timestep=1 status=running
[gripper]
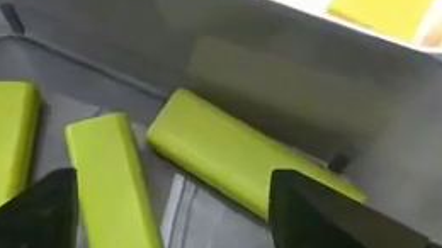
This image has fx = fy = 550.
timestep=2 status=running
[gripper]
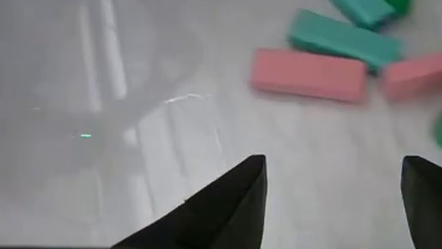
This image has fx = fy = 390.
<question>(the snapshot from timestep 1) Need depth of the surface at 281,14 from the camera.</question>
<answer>Roughly 15.3 centimeters.</answer>
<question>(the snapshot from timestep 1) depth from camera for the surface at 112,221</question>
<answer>Roughly 19.4 centimeters.</answer>
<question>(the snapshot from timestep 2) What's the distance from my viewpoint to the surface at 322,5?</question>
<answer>Roughly 27.9 centimeters.</answer>
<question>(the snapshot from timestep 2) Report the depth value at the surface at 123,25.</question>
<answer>Roughly 30.2 centimeters.</answer>
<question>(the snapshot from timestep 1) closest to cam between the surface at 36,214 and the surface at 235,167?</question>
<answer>The surface at 36,214.</answer>
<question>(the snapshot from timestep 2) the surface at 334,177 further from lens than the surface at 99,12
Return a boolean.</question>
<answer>False</answer>
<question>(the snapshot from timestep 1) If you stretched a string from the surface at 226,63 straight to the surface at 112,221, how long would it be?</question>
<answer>Roughly 6.9 centimeters.</answer>
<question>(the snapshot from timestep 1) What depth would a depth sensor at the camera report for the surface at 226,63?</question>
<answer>Roughly 19.9 centimeters.</answer>
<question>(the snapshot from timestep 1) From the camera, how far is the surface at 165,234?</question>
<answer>Roughly 21.1 centimeters.</answer>
